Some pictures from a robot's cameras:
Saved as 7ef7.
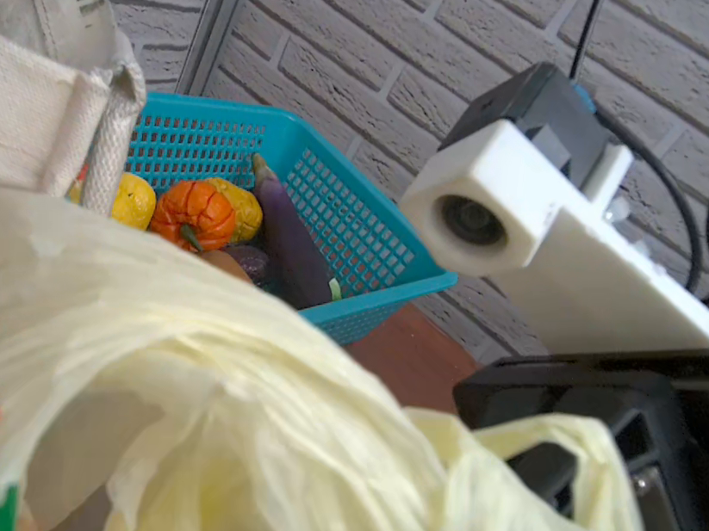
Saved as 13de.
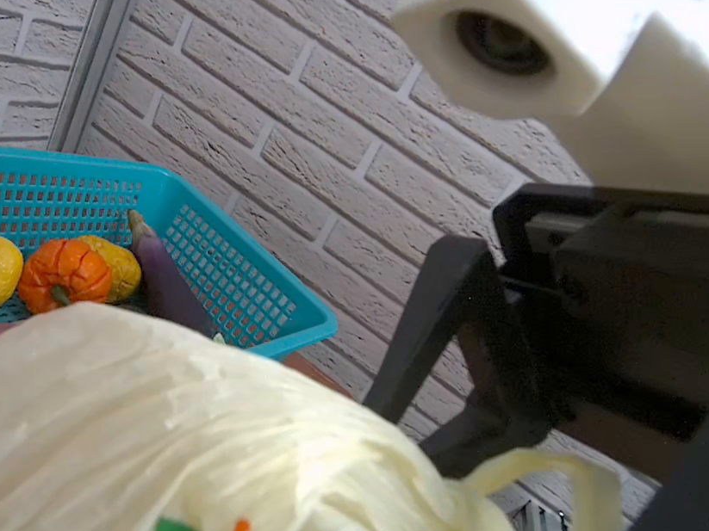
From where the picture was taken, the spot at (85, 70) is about 72 cm away.
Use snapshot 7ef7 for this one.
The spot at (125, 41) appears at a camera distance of 21 cm.
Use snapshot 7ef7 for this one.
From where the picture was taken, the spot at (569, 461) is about 15 cm away.
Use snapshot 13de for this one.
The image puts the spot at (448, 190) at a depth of 68 cm.
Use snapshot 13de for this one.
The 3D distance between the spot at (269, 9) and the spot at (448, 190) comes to 28 cm.
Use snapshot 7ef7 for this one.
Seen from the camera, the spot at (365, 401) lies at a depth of 11 cm.
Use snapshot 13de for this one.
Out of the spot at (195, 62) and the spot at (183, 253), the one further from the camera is the spot at (195, 62).
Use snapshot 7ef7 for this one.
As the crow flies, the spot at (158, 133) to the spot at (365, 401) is 47 cm.
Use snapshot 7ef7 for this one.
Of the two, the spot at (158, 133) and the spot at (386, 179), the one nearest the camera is the spot at (158, 133).
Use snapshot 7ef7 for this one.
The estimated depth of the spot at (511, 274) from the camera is 19 cm.
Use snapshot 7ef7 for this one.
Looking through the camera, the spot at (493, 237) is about 18 cm away.
